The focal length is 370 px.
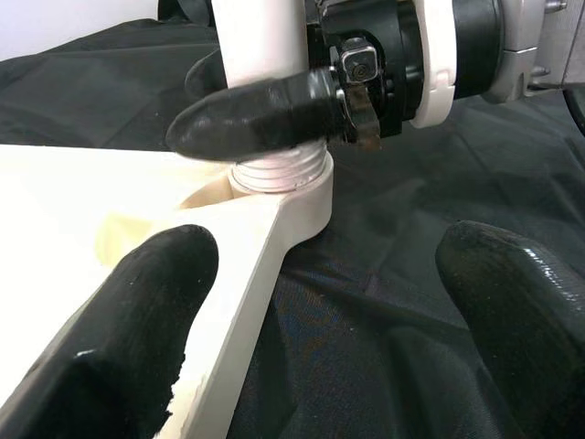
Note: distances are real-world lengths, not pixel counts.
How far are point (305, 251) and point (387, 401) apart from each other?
0.085 metres

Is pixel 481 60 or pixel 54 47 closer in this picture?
pixel 481 60

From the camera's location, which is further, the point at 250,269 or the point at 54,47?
the point at 54,47

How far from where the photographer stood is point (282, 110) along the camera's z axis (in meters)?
0.127

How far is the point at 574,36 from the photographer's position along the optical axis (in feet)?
0.425

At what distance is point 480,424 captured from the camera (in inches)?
5.13

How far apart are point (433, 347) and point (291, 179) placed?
0.093 metres

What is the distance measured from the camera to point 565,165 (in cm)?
22.5

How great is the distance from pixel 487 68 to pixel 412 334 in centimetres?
11.0

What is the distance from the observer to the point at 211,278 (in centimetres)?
9.2

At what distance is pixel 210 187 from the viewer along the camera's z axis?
186 millimetres

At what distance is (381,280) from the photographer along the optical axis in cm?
18.3

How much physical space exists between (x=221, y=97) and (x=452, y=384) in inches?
5.39

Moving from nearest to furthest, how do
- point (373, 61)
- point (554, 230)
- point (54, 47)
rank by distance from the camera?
point (373, 61), point (554, 230), point (54, 47)

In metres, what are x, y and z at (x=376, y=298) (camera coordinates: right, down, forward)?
(0.040, 0.036, 0.176)

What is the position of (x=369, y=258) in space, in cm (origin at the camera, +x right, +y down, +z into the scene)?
(4.1, 1.8, 19.4)

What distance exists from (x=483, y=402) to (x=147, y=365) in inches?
4.92

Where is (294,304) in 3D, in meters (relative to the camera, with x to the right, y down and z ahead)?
(0.001, 0.039, 0.178)

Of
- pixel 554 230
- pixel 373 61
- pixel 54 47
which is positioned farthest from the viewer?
pixel 54 47

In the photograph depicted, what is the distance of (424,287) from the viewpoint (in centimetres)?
17.6

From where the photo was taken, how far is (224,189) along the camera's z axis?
7.39 inches

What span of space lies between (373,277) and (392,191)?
67 mm
